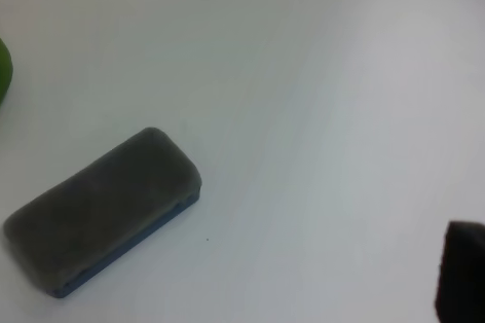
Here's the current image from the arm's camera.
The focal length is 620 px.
<question>Could you estimate how far the sponge is from the camera? Answer in centimeters. Roughly is fine.</question>
<answer>approximately 31 centimeters</answer>
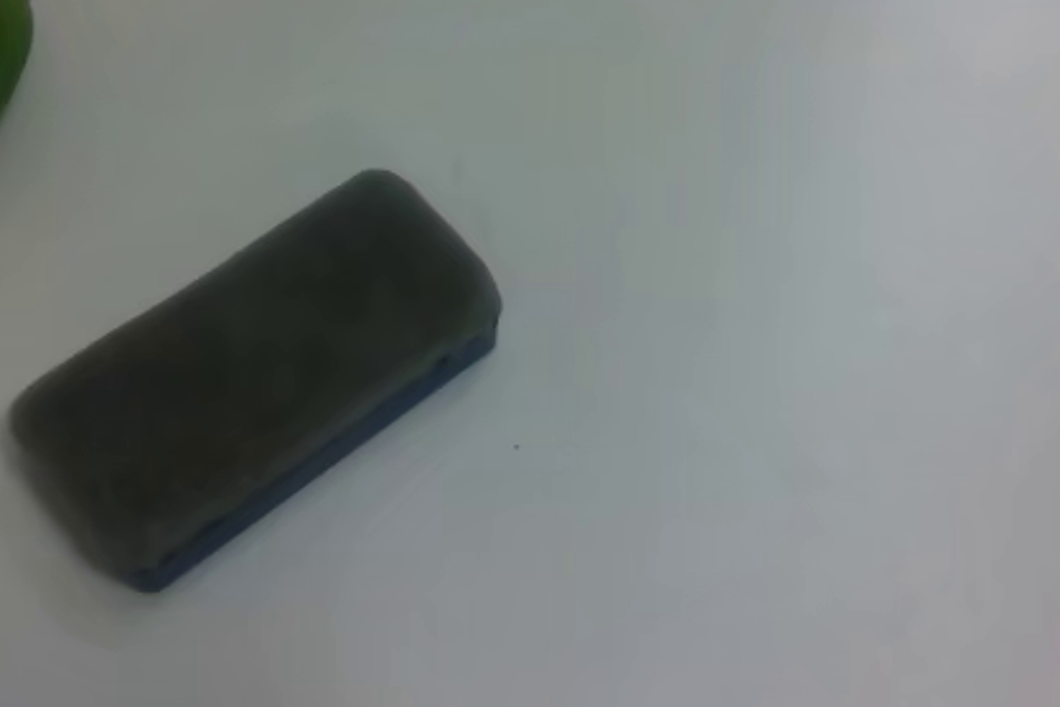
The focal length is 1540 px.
<question>Could you estimate how far the sponge is from the camera? Answer in centimeters. Roughly is fine.</question>
<answer>approximately 31 centimeters</answer>
